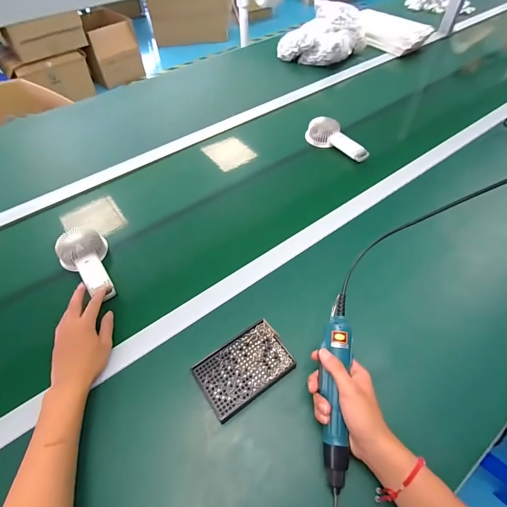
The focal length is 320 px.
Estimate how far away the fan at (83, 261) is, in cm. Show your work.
Edges: (60, 235), (116, 294)
Actual size: about 15.6 cm
Size in pixels = sqrt((116 - 60)^2 + (294 - 235)^2) = 81 px
Depth = focal length * actual size / size in pixels = 320 * 15.6 / 81 = 61.6 cm
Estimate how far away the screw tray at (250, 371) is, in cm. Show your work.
Edges: (205, 396), (282, 343)
Actual size: about 14.6 cm
Size in pixels = sqrt((282 - 205)^2 + (396 - 343)^2) = 93 px
Depth = focal length * actual size / size in pixels = 320 * 14.6 / 93 = 50.2 cm
